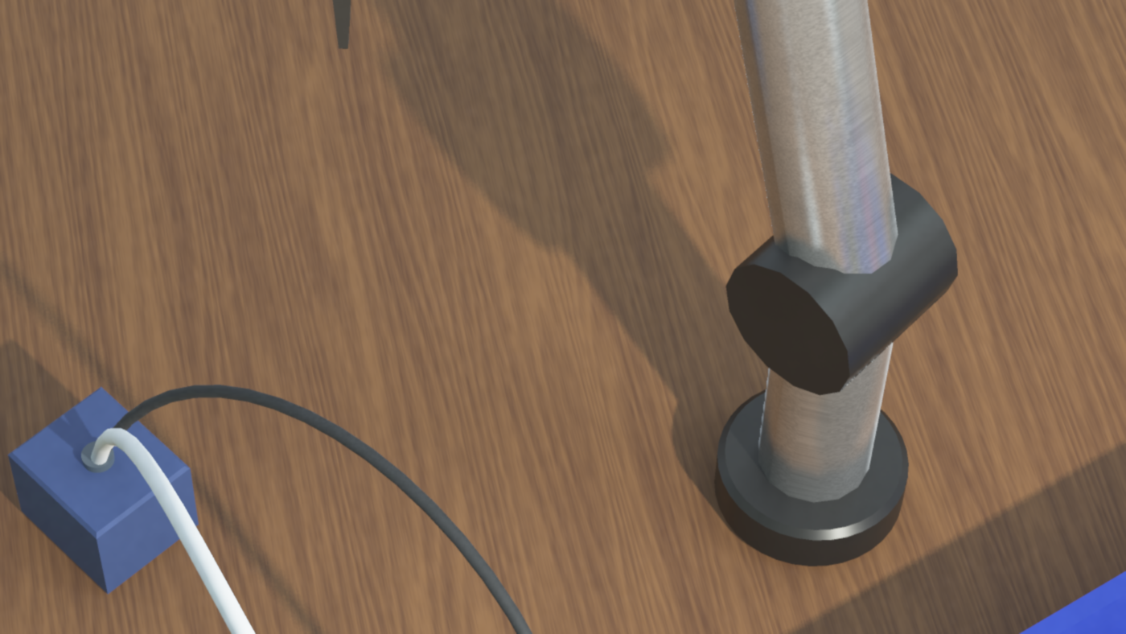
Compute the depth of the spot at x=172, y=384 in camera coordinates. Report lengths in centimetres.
~164 cm
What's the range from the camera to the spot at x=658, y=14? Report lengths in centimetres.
~183 cm
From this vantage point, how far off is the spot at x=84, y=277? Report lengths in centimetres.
~169 cm
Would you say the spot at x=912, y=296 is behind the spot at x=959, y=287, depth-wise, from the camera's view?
no
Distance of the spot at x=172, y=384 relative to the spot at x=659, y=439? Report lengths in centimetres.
~28 cm
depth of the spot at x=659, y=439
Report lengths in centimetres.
~163 cm
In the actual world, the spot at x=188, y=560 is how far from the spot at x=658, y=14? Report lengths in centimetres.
~50 cm
